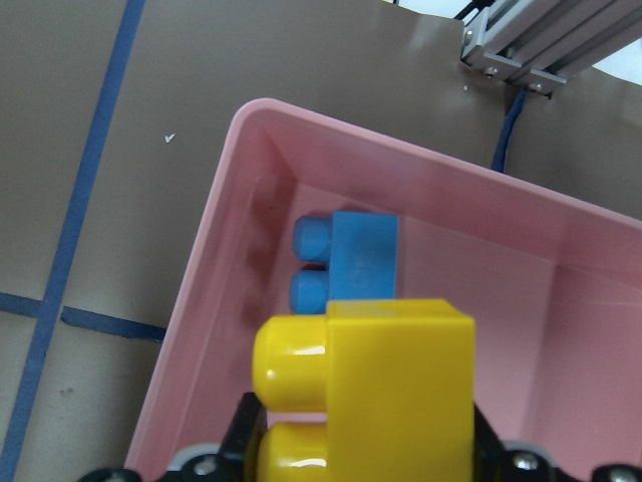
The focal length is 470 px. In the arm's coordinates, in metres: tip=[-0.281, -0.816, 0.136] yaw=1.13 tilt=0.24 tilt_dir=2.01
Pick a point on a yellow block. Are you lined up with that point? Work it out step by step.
Yellow block: pixel (386, 366)
Spot straight below the gripper: (359, 409)
Offset right in the picture ≈ -0.003 m
Offset up in the picture ≈ 0.024 m
Picture right, in the arm's axes = (cos(yaw), sin(yaw)) = (cos(1.13), sin(1.13)) = (0.427, 0.904)
Picture up, in the arm's axes = (-sin(yaw), cos(yaw)) = (-0.904, 0.427)
Move = offset right × picture right + offset up × picture up = -0.003 × (0.427, 0.904) + 0.024 × (-0.904, 0.427) = (-0.023, 0.008) m
Goal = tip + move = (-0.281, -0.816) + (-0.023, 0.008) = (-0.304, -0.808) m
Distance to move = √((-0.023)² + 0.008²) = 0.024 m
Lined up (within 0.02 m)? 0.024 ≥ 0.02, so no
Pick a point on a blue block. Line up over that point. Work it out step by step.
Blue block: pixel (355, 243)
Spot straight below the gripper: (359, 409)
Offset right in the picture ≈ 0.020 m
Offset up in the picture ≈ 0.065 m
Picture right, in the arm's axes = (cos(yaw), sin(yaw)) = (cos(1.13), sin(1.13)) = (0.427, 0.904)
Picture up, in the arm's axes = (-sin(yaw), cos(yaw)) = (-0.904, 0.427)
Move = offset right × picture right + offset up × picture up = 0.020 × (0.427, 0.904) + 0.065 × (-0.904, 0.427) = (-0.050, 0.046) m
Goal = tip + move = (-0.281, -0.816) + (-0.050, 0.046) = (-0.331, -0.770) m
Distance to move = √((-0.050)² + 0.046²) = 0.068 m
Lined up before the move (within 0.02 m)? 0.068 ≥ 0.02, so no
